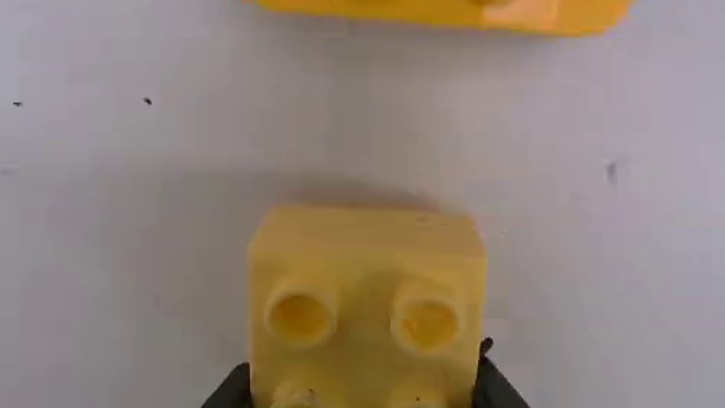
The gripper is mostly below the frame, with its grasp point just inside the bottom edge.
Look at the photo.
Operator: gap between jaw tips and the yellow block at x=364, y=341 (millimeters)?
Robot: 20 millimeters
